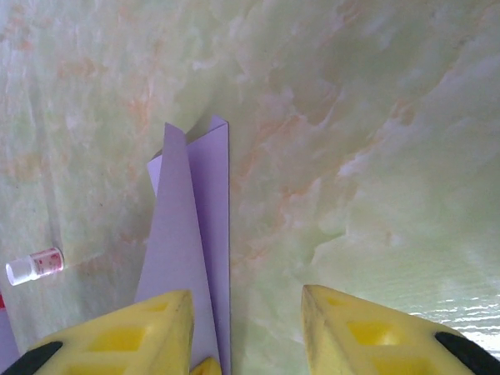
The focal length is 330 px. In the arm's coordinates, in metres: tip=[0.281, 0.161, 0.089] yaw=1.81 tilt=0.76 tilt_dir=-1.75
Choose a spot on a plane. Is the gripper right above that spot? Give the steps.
Plane: at (189, 242)
Going straight down, the gripper lands at: (354, 232)
Gap right in the picture: about -0.090 m
Gap up in the picture: about -0.018 m
Picture right, in the arm's axes = (cos(yaw), sin(yaw)) = (cos(1.81), sin(1.81)) = (-0.237, 0.972)
Picture up, in the arm's axes = (-sin(yaw), cos(yaw)) = (-0.972, -0.237)
Move = gap right * picture right + gap up * picture up = -0.090 * (-0.237, 0.972) + (-0.018) * (-0.972, -0.237) = (0.039, -0.083) m
Goal = tip + move = (0.281, 0.161) + (0.039, -0.083) = (0.320, 0.078) m
Distance to move = sqrt(0.039^2 + (-0.083)^2) = 0.092 m
Lined up (within 0.02 m)? 0.092 >= 0.02, so no
